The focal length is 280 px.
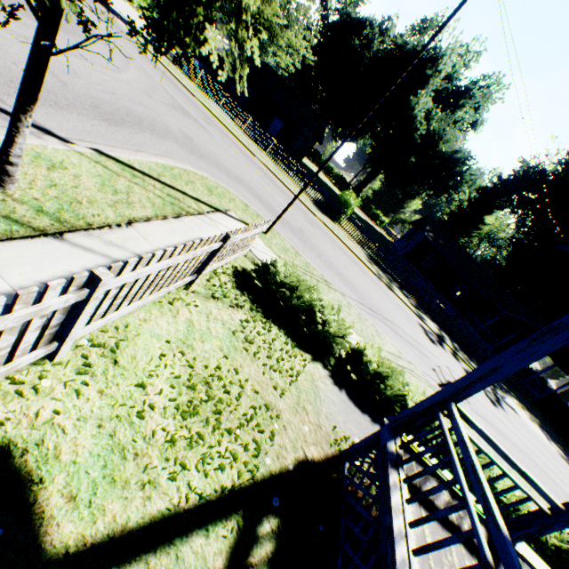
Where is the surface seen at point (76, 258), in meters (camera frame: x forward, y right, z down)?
(3.84, -2.81, -0.35)

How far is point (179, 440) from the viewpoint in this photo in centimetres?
319

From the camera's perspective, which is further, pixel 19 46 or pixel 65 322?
pixel 19 46

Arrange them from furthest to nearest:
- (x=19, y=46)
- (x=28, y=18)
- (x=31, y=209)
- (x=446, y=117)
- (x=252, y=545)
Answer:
1. (x=446, y=117)
2. (x=28, y=18)
3. (x=19, y=46)
4. (x=31, y=209)
5. (x=252, y=545)

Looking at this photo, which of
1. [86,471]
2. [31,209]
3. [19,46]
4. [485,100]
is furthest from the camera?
[485,100]

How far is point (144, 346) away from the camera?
374cm

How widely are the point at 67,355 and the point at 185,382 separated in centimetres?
133

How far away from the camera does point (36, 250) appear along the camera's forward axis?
3.52 metres

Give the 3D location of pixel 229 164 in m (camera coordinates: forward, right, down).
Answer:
(13.01, -2.50, -5.51)

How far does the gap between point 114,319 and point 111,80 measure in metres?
10.6

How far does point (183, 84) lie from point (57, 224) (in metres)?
19.4

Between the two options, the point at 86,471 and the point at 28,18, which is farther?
the point at 28,18

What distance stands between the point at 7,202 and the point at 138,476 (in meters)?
3.77

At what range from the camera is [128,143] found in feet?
24.6

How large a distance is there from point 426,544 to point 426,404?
172 centimetres

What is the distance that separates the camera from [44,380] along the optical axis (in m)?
2.70

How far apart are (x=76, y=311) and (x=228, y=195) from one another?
7.84 meters

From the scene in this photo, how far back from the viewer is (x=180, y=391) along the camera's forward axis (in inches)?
142

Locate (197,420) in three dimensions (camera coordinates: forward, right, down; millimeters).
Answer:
(3539, -1078, 1698)

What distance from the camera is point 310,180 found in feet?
28.3

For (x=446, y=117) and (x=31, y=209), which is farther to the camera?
(x=446, y=117)

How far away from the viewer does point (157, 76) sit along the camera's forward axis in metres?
15.3

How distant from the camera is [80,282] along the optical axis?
2324mm
